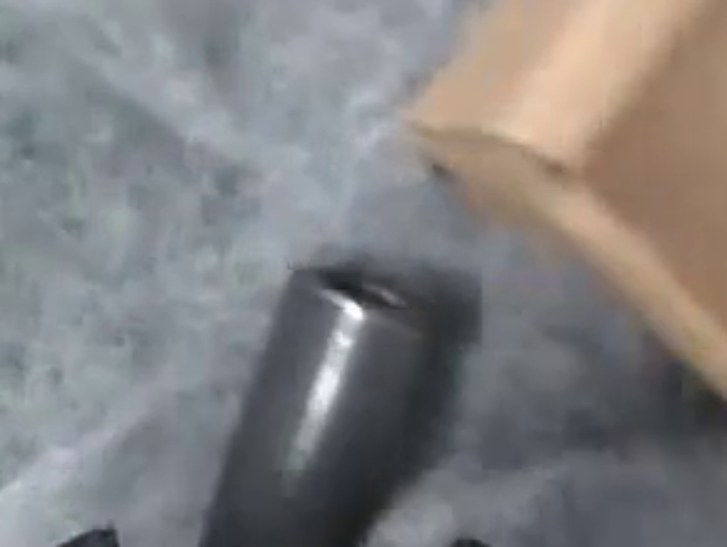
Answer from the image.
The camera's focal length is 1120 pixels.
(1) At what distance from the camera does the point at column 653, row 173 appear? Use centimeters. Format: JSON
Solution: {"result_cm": 13.6}
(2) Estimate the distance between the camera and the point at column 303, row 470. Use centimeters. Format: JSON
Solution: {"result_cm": 12.4}
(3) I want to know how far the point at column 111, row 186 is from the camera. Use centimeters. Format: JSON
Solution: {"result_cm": 13.0}
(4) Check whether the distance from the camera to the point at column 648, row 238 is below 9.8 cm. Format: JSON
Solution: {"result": false}
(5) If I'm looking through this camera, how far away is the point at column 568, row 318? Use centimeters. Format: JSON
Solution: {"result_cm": 13.7}
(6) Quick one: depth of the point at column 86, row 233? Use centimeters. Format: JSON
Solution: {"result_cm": 13.0}
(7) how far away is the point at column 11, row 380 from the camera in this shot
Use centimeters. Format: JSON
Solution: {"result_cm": 13.0}
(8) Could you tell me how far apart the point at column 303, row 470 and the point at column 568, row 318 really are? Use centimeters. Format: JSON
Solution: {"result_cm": 3.7}
